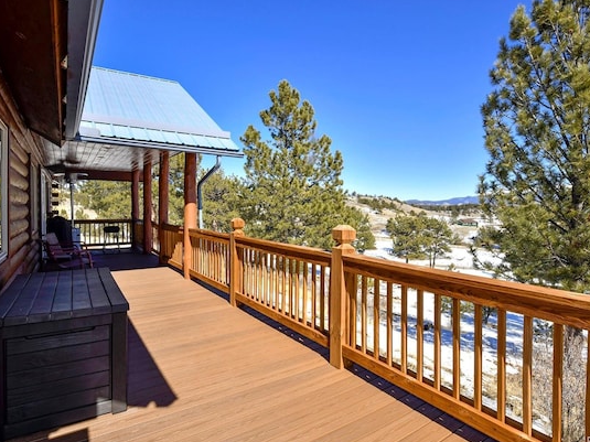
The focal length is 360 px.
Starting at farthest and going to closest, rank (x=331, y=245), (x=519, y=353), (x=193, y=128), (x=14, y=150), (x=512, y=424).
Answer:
1. (x=331, y=245)
2. (x=519, y=353)
3. (x=193, y=128)
4. (x=14, y=150)
5. (x=512, y=424)

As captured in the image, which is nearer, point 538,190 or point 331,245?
point 538,190

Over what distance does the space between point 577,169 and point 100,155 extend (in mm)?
9355

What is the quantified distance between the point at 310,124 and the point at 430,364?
9.53 metres

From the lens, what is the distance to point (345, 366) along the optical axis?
9.50 feet

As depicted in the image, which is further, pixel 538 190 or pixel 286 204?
pixel 286 204

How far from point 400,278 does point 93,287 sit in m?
2.25

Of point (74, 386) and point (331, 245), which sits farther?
point (331, 245)

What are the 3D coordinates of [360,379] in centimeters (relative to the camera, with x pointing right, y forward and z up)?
(49, 271, -118)

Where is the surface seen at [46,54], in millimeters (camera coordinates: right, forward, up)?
(-1447, 2157, 973)

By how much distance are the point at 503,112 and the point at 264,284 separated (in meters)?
6.83

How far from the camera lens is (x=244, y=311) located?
447cm

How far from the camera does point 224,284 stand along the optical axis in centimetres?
513

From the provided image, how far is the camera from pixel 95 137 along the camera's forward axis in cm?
508

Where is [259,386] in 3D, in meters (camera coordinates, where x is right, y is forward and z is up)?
(-0.25, 2.61, -1.17)

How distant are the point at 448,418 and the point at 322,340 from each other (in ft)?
3.88

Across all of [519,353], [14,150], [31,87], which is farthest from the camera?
[519,353]

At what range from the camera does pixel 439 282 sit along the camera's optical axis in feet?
6.99

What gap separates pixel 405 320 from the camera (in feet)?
7.92

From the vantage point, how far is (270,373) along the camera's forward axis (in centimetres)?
282

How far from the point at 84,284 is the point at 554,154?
323 inches

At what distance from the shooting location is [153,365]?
2.99m

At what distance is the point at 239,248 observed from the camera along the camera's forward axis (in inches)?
181
